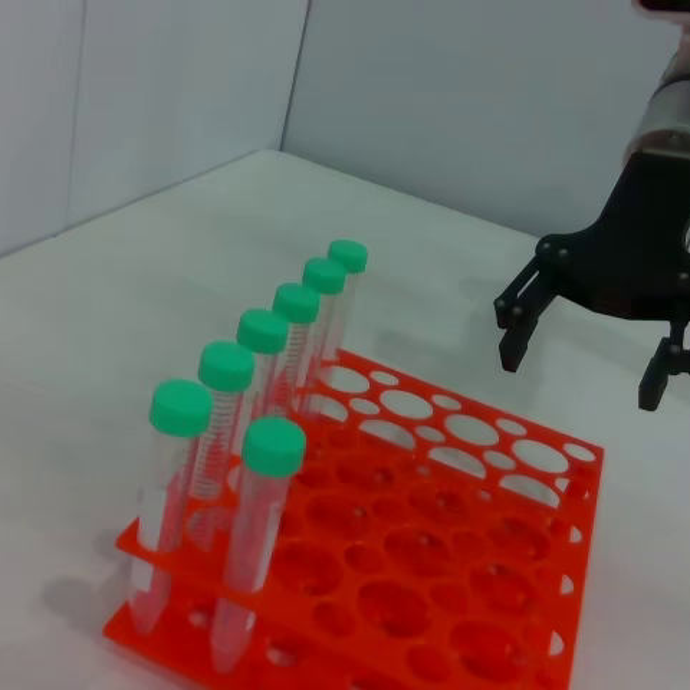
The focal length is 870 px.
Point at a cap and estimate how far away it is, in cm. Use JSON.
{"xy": [181, 403], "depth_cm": 29.6}
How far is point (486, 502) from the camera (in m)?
0.40
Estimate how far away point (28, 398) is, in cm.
47.7
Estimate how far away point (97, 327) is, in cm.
55.8
